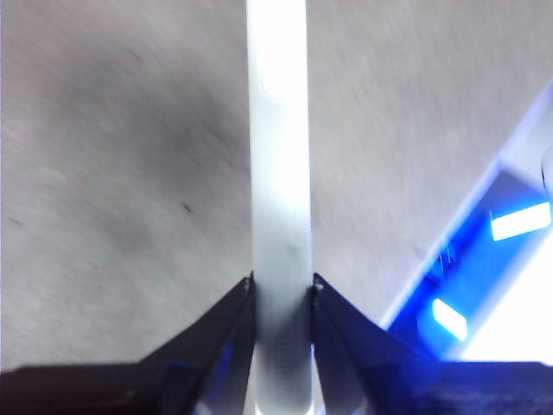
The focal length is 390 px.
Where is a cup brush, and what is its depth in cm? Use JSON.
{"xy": [278, 173], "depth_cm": 11.6}
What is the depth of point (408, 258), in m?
0.25
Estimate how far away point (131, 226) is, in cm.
27.1
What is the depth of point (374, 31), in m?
0.27
